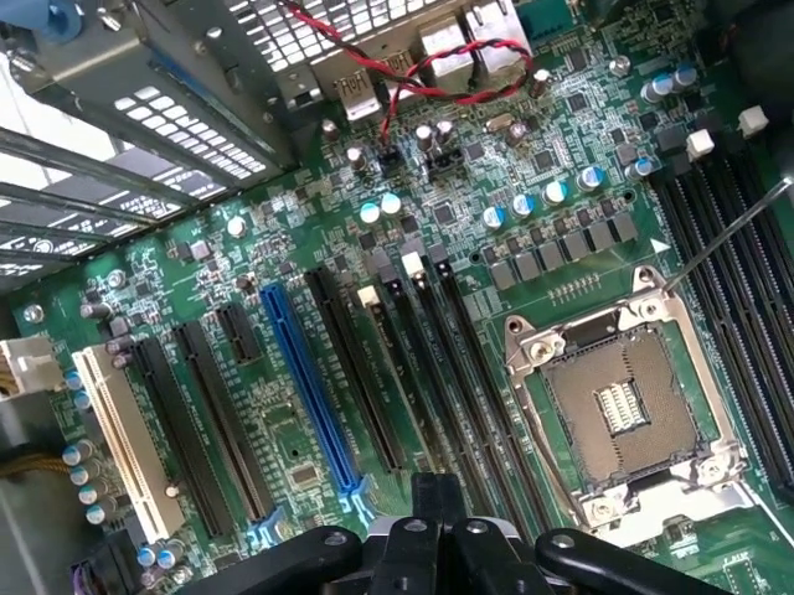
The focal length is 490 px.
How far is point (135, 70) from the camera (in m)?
0.104
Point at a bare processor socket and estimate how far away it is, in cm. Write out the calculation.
Location: (625, 409)
Edge pixels: (587, 313), (665, 522)
Apparent size = √((665 - 587)² + (522 - 313)²) = 223 px
Real size ≈ 8.8 cm
Distance = focal length × real size / apparent size = 490 × 8.8 / 223 = 19.3 cm
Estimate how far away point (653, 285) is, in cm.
19.9
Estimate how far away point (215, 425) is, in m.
0.203
